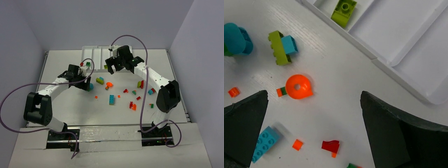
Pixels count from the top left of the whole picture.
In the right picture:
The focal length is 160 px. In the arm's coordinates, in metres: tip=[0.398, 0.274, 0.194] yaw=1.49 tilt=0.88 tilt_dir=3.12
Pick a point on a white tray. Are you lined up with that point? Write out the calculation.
White tray: at (415, 38)
Going straight down, the gripper lands at: (324, 84)
Offset right in the image: about 0.174 m
Offset up in the image: about 0.087 m
Image right, in the arm's axes = (cos(yaw), sin(yaw)) = (cos(1.49), sin(1.49)) = (0.081, 0.997)
Image up, in the arm's axes = (-sin(yaw), cos(yaw)) = (-0.997, 0.081)
Move = offset right * image right + offset up * image up = 0.174 * (0.081, 0.997) + 0.087 * (-0.997, 0.081) = (-0.073, 0.181) m
New position = tip + move = (0.398, 0.274) + (-0.073, 0.181) = (0.325, 0.455) m
Distance to move = sqrt((-0.073)^2 + 0.181^2) = 0.195 m
Lined up (within 0.02 m)? 0.195 >= 0.02, so no
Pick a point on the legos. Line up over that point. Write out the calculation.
Legos: at (298, 86)
Going straight down, the gripper lands at: (324, 84)
Offset right in the image: about -0.050 m
Offset up in the image: about -0.006 m
Image right, in the arm's axes = (cos(yaw), sin(yaw)) = (cos(1.49), sin(1.49)) = (0.081, 0.997)
Image up, in the arm's axes = (-sin(yaw), cos(yaw)) = (-0.997, 0.081)
Move = offset right * image right + offset up * image up = -0.050 * (0.081, 0.997) + (-0.006) * (-0.997, 0.081) = (0.002, -0.050) m
New position = tip + move = (0.398, 0.274) + (0.002, -0.050) = (0.400, 0.224) m
Distance to move = sqrt(0.002^2 + (-0.050)^2) = 0.050 m
Lined up before moving (within 0.02 m)? 0.050 >= 0.02, so no
